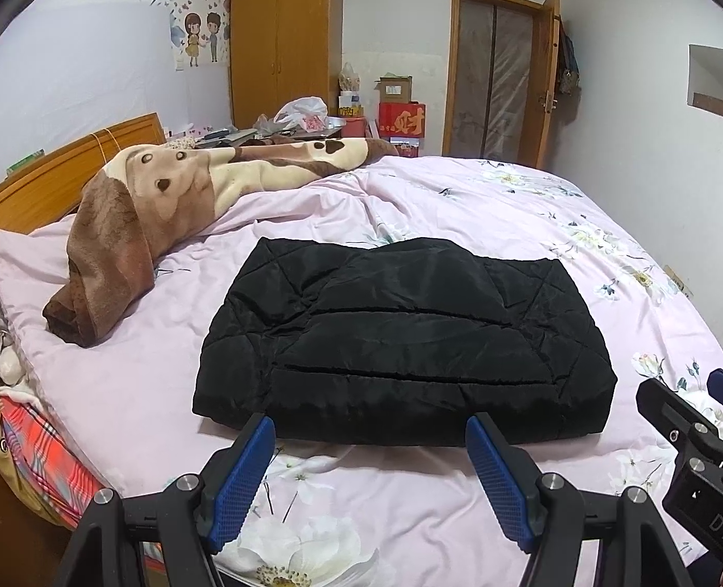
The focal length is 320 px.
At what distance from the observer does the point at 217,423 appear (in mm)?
343

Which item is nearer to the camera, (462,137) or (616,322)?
(616,322)

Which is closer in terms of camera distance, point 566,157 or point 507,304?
point 507,304

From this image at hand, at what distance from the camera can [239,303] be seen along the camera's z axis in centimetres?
40.1

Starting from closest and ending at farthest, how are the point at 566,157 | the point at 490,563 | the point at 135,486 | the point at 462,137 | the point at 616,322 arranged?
the point at 490,563, the point at 135,486, the point at 616,322, the point at 566,157, the point at 462,137

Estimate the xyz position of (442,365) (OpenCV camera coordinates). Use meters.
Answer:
(0.080, 0.071, 0.307)

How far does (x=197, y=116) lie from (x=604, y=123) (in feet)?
9.182

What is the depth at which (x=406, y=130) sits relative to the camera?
2566 mm

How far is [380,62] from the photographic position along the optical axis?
233.1 centimetres

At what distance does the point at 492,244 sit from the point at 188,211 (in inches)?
29.17

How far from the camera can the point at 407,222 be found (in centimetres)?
77.0

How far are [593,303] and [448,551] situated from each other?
0.547 m

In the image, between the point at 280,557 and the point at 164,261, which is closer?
the point at 280,557

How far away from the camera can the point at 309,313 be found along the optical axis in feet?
1.279

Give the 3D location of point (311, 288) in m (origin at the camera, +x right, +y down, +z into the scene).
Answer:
(-0.064, -0.007, 0.408)

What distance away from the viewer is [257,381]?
32.5cm

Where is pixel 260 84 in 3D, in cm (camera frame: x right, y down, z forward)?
(-80.6, -169.7, 208.0)

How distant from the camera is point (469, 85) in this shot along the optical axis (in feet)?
8.334

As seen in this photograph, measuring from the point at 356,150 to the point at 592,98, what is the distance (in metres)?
1.987

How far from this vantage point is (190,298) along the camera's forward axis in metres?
0.573

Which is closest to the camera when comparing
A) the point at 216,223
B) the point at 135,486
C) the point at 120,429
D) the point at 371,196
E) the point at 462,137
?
the point at 135,486

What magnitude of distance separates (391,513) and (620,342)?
495 mm

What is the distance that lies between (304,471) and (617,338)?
560 millimetres
